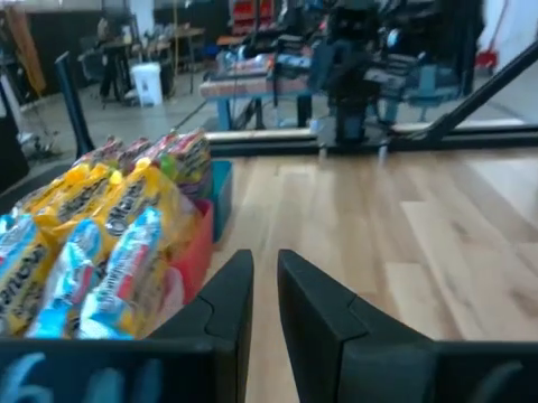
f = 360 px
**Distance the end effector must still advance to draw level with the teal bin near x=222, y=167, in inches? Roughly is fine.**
approximately 16 in

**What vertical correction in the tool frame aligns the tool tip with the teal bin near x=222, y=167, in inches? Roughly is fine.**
3 in down

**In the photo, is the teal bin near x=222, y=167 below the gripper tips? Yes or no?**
no

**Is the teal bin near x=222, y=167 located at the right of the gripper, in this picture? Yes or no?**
no

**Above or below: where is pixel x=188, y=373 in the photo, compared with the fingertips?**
below

